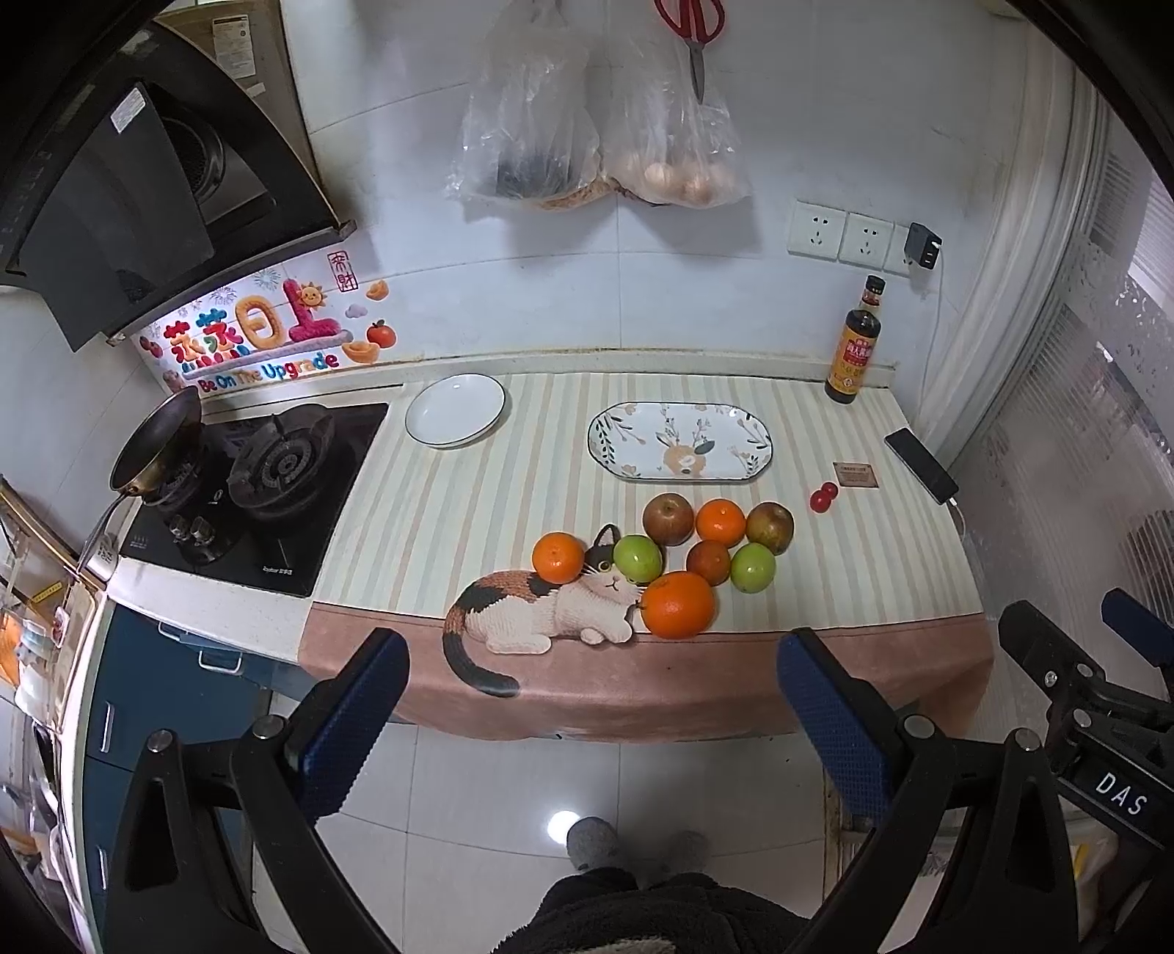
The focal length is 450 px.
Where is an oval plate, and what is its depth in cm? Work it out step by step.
Pixel: (679, 420)
Opposite edges: (587, 440), (772, 444)
Size in pixels = √((772 − 587)² + (444 − 440)²) = 185 px
True size ≈ 28.2 cm
Distance from the camera = focal length × true size ÷ size in pixels = 450 × 28.2 ÷ 185 = 68.6 cm
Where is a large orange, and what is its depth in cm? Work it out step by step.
Pixel: (677, 604)
Opposite edges: (672, 571), (685, 638)
Size in pixels = √((685 − 672)² + (638 − 571)²) = 68 px
True size ≈ 7.6 cm
Distance from the camera = focal length × true size ÷ size in pixels = 450 × 7.6 ÷ 68 = 50.3 cm
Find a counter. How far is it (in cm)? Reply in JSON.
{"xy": [456, 529], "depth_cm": 61.3}
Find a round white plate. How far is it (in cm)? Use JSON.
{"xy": [456, 409], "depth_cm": 75.4}
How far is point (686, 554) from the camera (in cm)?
56.9
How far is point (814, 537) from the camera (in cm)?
57.1
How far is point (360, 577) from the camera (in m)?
0.57
